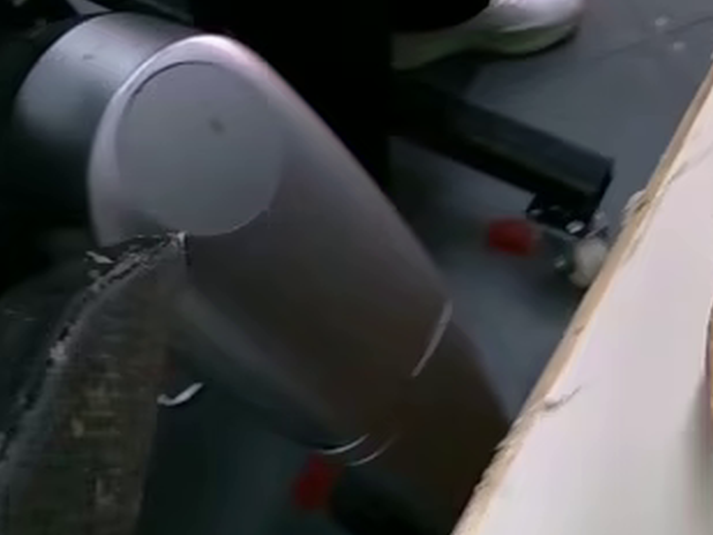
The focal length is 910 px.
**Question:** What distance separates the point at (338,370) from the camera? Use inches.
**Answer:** The depth is 13.3in.

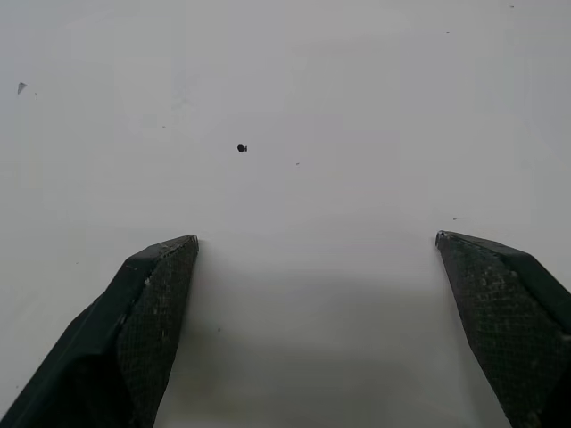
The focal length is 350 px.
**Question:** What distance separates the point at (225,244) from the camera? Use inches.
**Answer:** The depth is 4.4in.

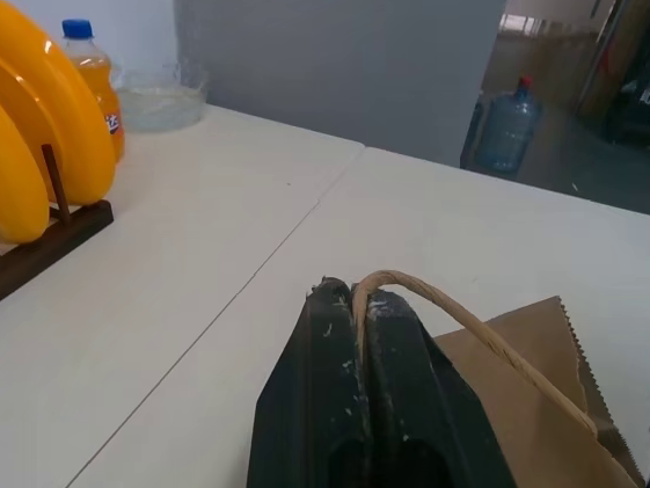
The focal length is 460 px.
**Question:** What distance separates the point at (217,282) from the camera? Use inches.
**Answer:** The depth is 16.2in.

